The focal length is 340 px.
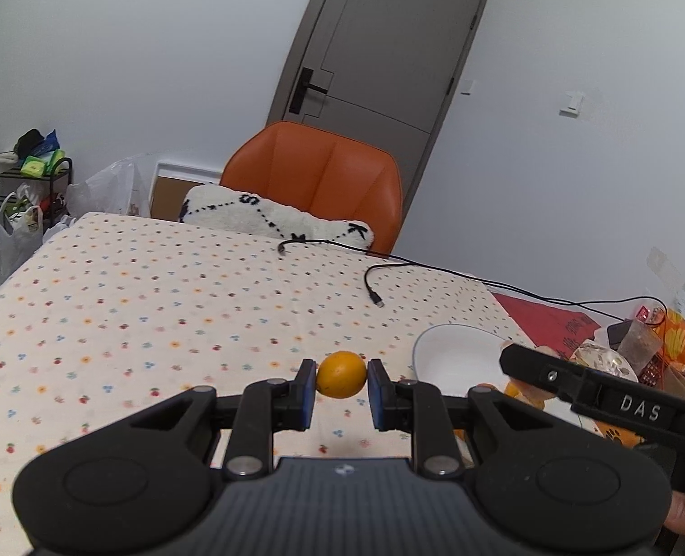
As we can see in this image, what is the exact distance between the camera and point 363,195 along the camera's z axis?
85.1 cm

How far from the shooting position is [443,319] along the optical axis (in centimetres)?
44.8

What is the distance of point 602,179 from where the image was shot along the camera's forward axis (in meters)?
0.773

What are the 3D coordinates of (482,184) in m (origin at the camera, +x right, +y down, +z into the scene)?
(0.598, -0.404, 1.315)

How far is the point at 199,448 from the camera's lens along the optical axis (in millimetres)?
72

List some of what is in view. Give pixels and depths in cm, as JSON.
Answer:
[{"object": "orange chair", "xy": [320, 176], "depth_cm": 87.6}, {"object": "white plate", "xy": [455, 352], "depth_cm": 34.5}, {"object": "small orange fruit", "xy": [341, 374], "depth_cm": 14.1}, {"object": "white fluffy cushion", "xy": [274, 216], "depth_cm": 77.5}]

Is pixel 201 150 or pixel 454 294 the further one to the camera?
pixel 201 150

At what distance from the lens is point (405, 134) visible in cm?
164.3

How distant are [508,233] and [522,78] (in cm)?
70.1

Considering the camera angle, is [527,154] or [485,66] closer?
[527,154]

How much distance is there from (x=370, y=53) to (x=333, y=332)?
61.40 inches

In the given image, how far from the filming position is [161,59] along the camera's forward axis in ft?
3.794

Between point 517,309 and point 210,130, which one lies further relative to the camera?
point 210,130

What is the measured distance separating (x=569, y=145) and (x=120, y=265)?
1260 mm

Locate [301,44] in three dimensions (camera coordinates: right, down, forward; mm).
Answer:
(-193, -1094, 1286)

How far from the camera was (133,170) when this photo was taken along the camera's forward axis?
1235 millimetres

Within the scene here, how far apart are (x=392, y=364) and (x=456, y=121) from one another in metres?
1.590

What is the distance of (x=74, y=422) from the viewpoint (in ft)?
0.505
